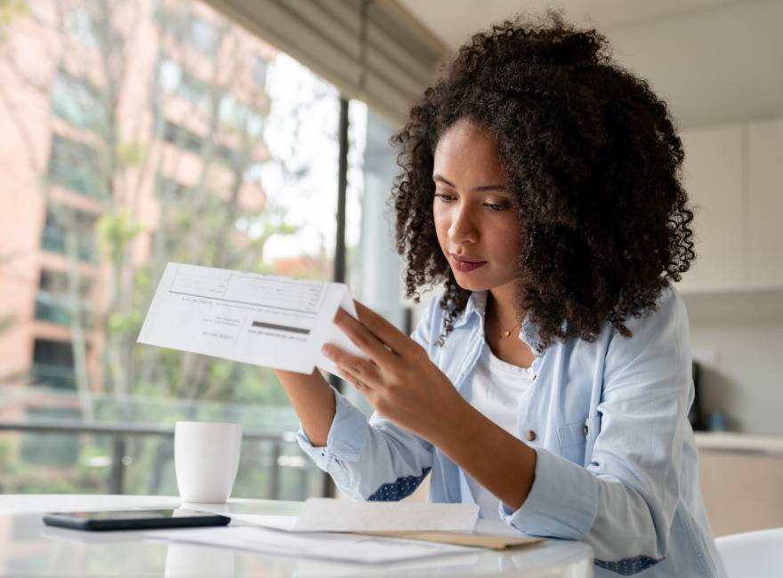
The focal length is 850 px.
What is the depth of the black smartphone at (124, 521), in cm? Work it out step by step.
Opposite edges: (44, 524), (229, 517)
Actual span across the view ~ 19.5 cm
Apparent span = sqrt((229 - 44)**2 + (524 - 517)**2) = 185 px
Distance from the camera = focal length * actual span / apparent span = 850 * 19.5 / 185 = 89.6 cm
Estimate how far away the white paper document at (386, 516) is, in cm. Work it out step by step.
Opposite edges: (297, 514), (478, 514)
Actual span across the view ~ 20.6 cm
Apparent span = 478 - 297 = 181 px
Distance from the camera = focal length * actual span / apparent span = 850 * 20.6 / 181 = 96.7 cm
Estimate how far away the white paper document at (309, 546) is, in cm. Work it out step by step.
Opposite edges: (158, 532), (440, 557)
Actual span across the view ~ 26.9 cm
Apparent span = sqrt((440 - 158)**2 + (557 - 532)**2) = 283 px
Distance from the camera = focal length * actual span / apparent span = 850 * 26.9 / 283 = 80.8 cm
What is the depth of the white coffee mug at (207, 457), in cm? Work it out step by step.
Opposite edges: (206, 421), (206, 504)
Actual span across the view ~ 12.0 cm
Apparent span = 504 - 421 = 83 px
Distance from the camera = focal length * actual span / apparent span = 850 * 12.0 / 83 = 122.9 cm
